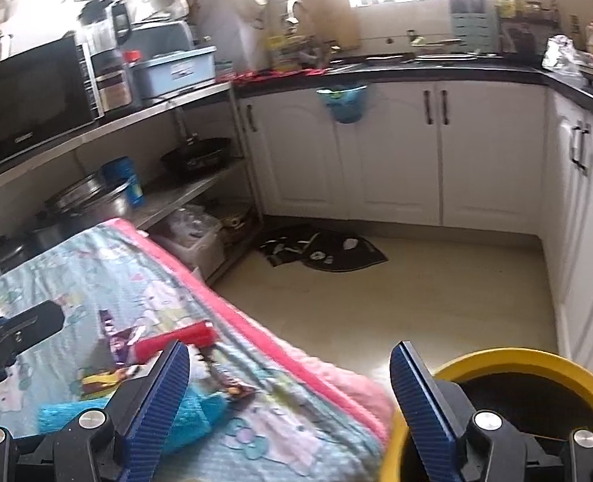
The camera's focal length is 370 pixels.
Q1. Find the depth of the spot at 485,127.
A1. 1.15 meters

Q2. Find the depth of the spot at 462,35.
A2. 1.40 meters

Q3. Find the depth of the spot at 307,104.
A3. 1.42 meters

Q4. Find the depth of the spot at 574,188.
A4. 0.76 meters

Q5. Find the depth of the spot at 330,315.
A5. 1.26 meters

